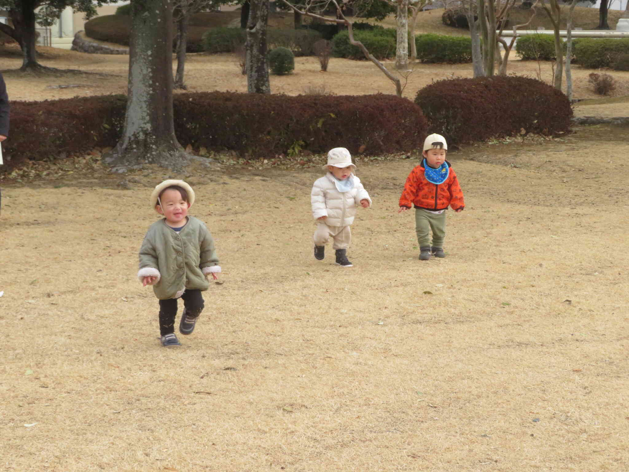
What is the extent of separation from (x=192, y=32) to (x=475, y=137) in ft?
79.2

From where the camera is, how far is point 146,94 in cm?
1095

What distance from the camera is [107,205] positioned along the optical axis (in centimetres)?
921

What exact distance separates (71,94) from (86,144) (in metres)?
9.65

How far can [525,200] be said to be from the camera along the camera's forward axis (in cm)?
988

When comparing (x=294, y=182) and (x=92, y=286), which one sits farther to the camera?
(x=294, y=182)

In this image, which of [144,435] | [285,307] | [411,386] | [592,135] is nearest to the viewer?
[144,435]

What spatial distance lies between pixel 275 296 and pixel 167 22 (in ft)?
21.0

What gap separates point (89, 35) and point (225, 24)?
22.0 ft

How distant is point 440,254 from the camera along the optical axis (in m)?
7.01

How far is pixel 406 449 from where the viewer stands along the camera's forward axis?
134 inches

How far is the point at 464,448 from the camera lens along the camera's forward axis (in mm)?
3408

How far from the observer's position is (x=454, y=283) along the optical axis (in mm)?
6102

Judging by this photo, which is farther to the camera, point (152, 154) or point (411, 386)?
point (152, 154)

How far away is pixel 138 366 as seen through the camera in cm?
431

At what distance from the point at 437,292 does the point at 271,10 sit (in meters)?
37.8

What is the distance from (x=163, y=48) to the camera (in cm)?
1091

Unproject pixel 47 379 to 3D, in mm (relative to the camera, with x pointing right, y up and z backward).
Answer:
(-1418, -765, -4102)

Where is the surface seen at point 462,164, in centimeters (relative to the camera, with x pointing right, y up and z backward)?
(238, 114, -1236)

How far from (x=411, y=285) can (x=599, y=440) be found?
2688 mm

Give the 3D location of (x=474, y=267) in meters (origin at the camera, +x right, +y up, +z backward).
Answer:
(1.37, -0.27, -6.58)

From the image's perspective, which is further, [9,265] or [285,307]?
[9,265]

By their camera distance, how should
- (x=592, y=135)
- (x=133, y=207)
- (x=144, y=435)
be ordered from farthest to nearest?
1. (x=592, y=135)
2. (x=133, y=207)
3. (x=144, y=435)
